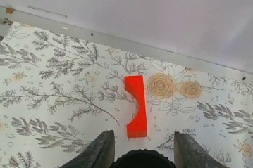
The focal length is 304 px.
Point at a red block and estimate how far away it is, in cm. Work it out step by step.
Pixel: (138, 126)
Edge pixels: (134, 75), (137, 137)
Apparent span = √((137 − 134)² + (137 − 75)²) = 62 px
True span ≈ 8.0 cm
Distance from the camera = focal length × true span / apparent span = 304 × 8.0 / 62 = 39.2 cm
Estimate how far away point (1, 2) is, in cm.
47.1
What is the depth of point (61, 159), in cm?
36.4
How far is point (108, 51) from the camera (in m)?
0.434
